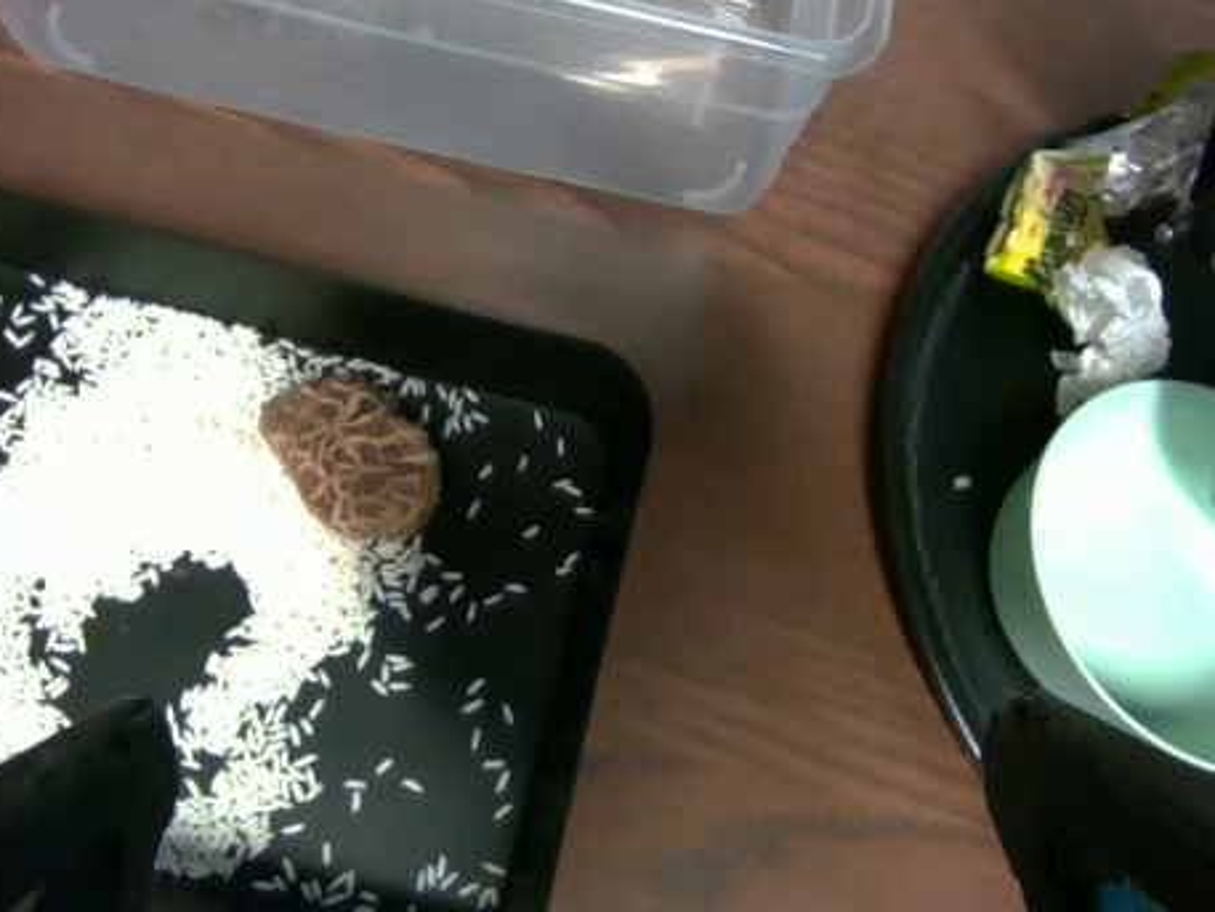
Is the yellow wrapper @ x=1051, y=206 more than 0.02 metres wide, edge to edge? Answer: Yes
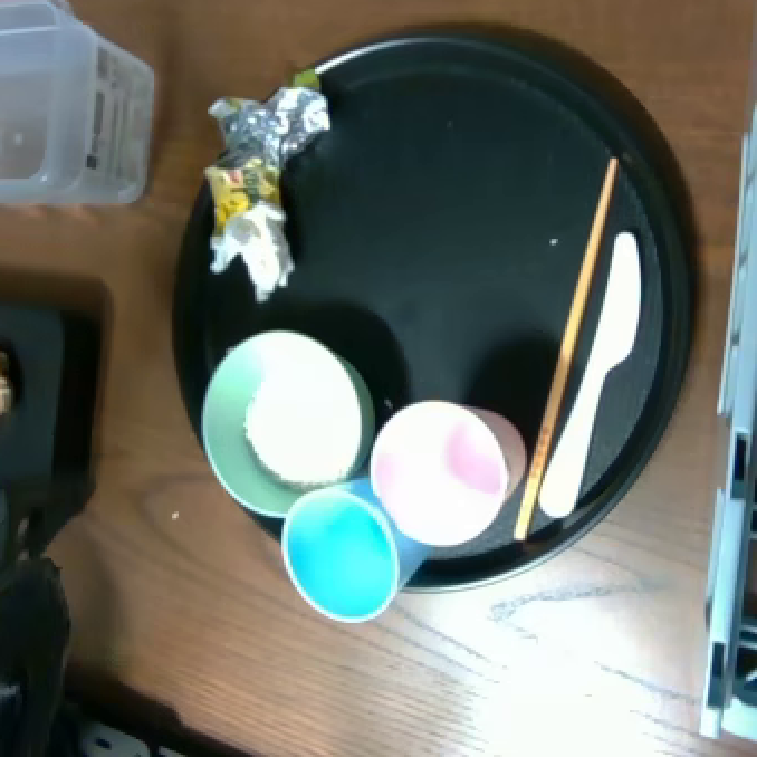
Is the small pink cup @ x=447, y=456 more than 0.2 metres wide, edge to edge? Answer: No
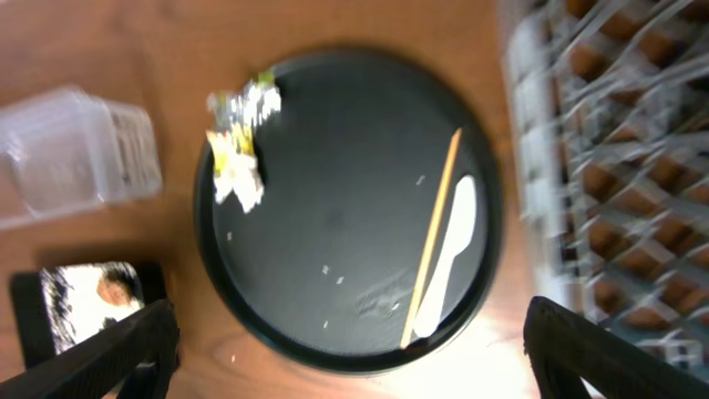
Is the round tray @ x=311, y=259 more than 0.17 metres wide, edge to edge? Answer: Yes
